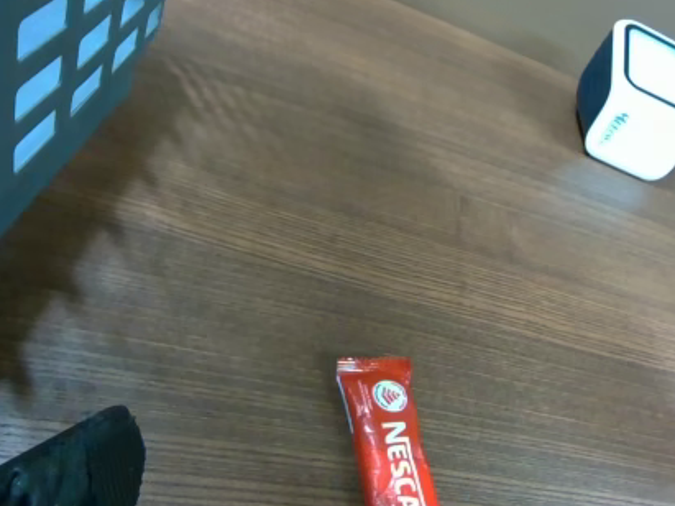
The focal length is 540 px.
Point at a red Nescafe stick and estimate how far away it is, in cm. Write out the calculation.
Location: (371, 377)
Opposite edges: (357, 456), (421, 443)
Size in pixels = √((421 - 357)² + (456 - 443)²) = 65 px
True size ≈ 2.6 cm
Depth = focal length · true size / size in pixels = 540 · 2.6 / 65 = 21.6 cm
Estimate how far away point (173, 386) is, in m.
0.199
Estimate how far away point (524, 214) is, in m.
0.370
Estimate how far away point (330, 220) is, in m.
0.291
